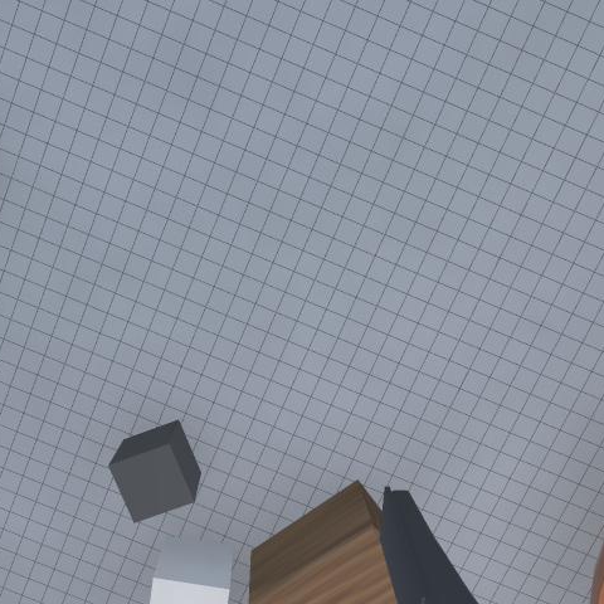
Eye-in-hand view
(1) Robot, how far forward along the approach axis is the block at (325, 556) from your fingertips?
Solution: 6.5 centimetres
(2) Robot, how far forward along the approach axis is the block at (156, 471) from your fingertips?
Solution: 8.1 centimetres
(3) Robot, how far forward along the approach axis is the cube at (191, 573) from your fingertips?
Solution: 7.6 centimetres
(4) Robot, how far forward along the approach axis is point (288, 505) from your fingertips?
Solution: 10.0 centimetres
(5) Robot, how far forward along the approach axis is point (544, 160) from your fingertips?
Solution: 12.2 centimetres
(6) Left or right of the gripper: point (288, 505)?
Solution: right
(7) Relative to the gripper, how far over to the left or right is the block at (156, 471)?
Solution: left 1.5 centimetres
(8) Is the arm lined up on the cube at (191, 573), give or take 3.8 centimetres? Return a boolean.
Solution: false
